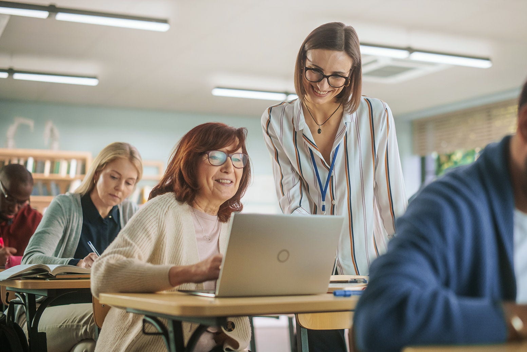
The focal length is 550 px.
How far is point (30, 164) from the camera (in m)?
7.965
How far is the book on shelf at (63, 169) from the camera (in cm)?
818.0
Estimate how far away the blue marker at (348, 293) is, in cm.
128.1
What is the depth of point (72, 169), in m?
8.203
